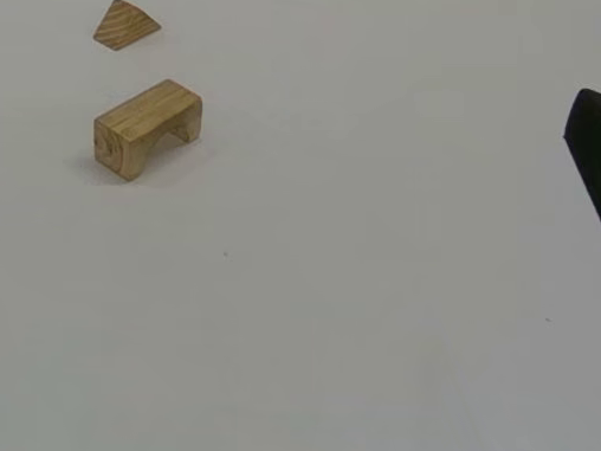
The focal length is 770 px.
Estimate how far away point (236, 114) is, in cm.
48.5
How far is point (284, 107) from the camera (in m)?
0.496
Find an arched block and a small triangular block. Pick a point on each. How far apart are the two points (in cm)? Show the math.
Arched block: at (146, 128), depth ~ 41.9 cm
Small triangular block: at (125, 25), depth ~ 54.8 cm
Difference in the image plane ~ 8.2 cm
Depth difference = 54.8 - 41.9 = 12.9 cm
Straight-line distance = sqrt(difference in the image plane**2 + depth difference**2) = sqrt(8.2**2 + 12.9**2) = 15.3 cm
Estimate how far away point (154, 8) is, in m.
0.583
